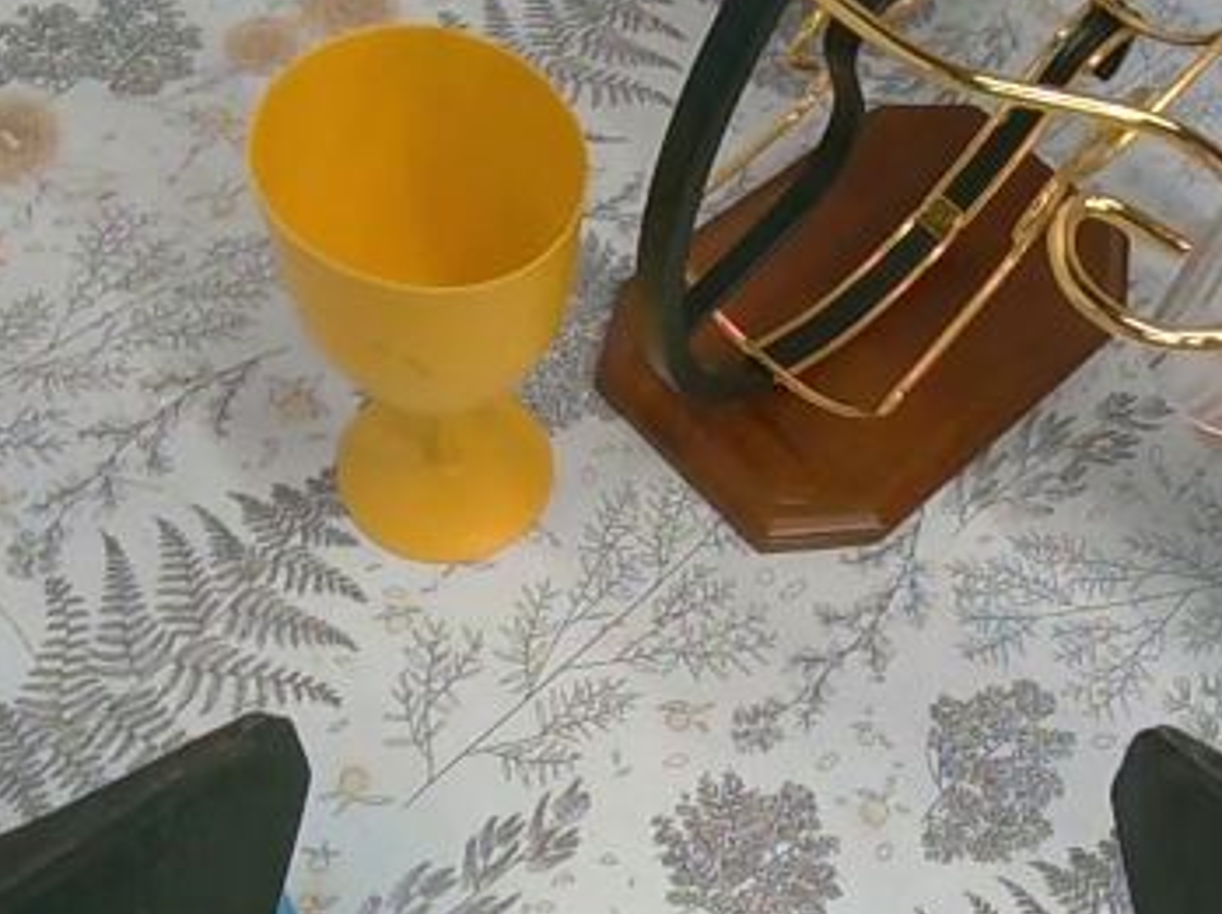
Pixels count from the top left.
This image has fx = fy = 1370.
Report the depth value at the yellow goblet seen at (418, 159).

Around 37.7 cm.

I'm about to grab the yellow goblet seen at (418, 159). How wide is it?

It measures about 7.4 cm.

